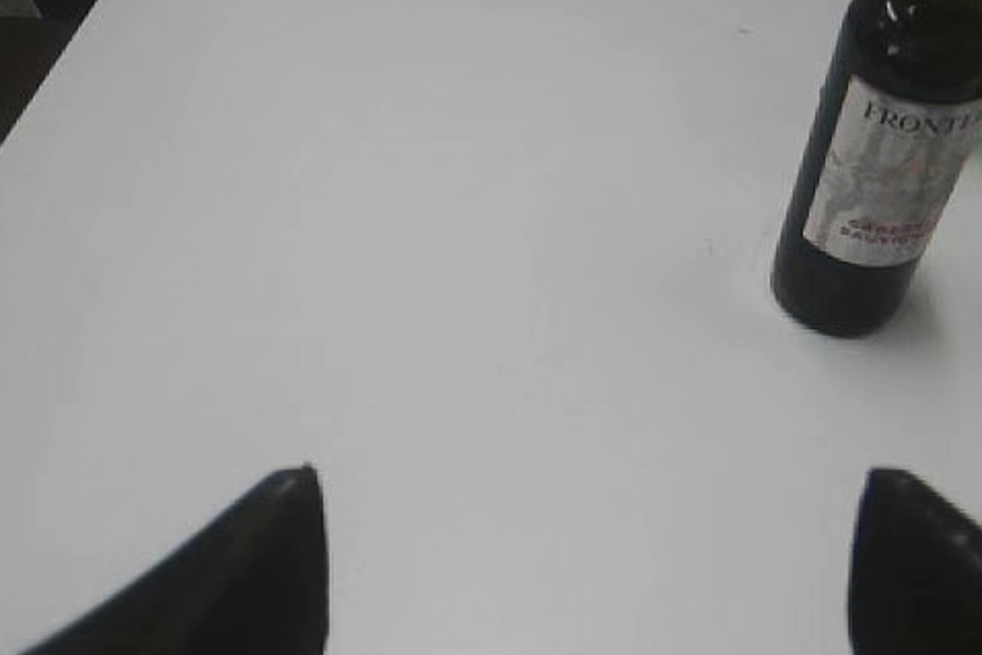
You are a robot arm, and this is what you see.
Where does the bottle near <923, 52> sit laterally compared with the fingertips? Say it as you would aloud.
twelve centimetres to the right

Can you tell how far the bottle near <923, 52> is from the camera? Say it as you would aloud.
thirty-four centimetres

Robot, how far up or down in your own frame do you need to shift to line up with the bottle near <923, 52>? Say it as you would aloud.
two centimetres up

